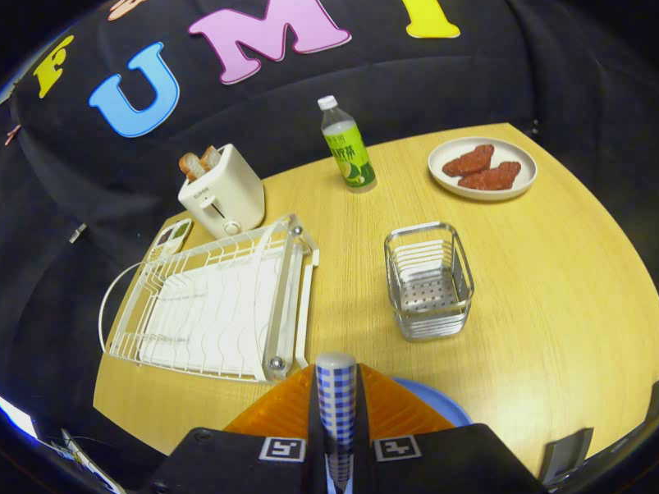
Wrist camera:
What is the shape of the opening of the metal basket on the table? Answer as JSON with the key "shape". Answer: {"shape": "rectangular"}
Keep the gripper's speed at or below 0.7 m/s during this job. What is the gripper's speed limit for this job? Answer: 0.7 m/s
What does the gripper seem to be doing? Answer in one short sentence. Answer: It seems to be handling an object with a blue and white checked handle.
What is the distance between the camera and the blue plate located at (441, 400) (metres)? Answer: 0.189 metres.
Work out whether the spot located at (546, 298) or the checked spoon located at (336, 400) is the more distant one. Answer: The spot located at (546, 298).
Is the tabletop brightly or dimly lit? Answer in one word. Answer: Brightly
